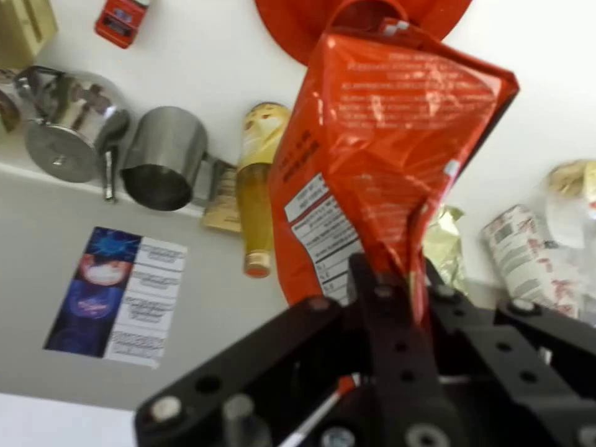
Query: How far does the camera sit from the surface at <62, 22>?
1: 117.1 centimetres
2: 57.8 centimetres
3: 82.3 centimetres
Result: 2
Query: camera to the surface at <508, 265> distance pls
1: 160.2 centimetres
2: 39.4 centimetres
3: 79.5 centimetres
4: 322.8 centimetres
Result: 3
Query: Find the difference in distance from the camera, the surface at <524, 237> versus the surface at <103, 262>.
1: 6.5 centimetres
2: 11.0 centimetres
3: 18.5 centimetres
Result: 3
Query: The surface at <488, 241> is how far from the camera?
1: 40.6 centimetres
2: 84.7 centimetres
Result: 2
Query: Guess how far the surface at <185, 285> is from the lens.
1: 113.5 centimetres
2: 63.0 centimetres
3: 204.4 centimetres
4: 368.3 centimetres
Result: 2
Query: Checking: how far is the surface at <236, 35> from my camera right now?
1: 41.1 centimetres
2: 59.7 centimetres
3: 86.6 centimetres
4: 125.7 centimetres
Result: 2
